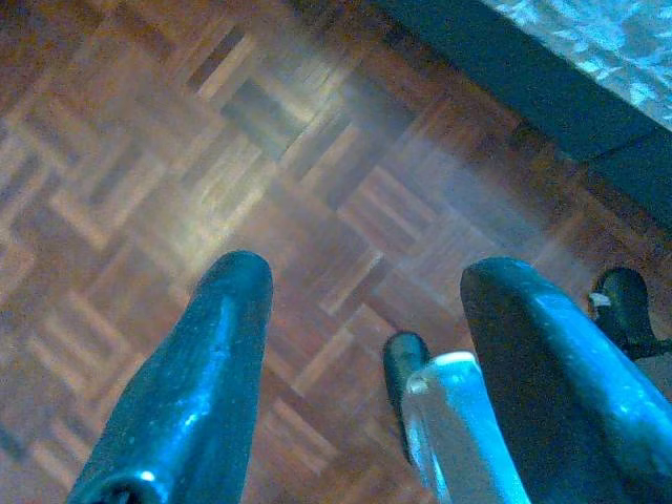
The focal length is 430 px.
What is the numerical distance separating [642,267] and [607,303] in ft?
0.245

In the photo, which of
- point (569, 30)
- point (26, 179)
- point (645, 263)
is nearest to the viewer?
point (569, 30)

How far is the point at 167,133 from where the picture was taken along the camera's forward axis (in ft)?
2.259

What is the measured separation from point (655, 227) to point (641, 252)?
43 millimetres

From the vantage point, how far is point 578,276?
2.069 feet

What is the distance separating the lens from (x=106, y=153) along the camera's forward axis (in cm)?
69.6

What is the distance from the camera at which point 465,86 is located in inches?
25.67

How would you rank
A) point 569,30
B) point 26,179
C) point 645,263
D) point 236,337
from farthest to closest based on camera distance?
point 26,179, point 645,263, point 569,30, point 236,337

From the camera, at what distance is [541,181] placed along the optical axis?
638 mm

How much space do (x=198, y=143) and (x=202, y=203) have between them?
0.098 m

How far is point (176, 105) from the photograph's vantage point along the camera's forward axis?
68.9 centimetres

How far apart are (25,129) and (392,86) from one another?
24.43 inches

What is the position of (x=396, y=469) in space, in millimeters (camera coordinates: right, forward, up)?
(93, 640, -335)

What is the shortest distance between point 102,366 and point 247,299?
0.724 metres

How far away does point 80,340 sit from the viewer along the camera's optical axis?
68.5 cm

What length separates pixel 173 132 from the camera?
2.257ft

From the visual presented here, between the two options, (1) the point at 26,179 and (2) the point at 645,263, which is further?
(1) the point at 26,179

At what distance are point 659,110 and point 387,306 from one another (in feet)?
1.341

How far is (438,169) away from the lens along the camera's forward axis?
65.4 cm

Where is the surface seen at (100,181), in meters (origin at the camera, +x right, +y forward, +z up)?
(-0.389, 0.695, 0.116)

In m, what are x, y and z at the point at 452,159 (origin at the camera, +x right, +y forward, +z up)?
(0.181, 0.652, 0.143)

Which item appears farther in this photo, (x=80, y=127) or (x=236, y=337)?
(x=80, y=127)

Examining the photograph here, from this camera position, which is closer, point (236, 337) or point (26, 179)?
point (236, 337)
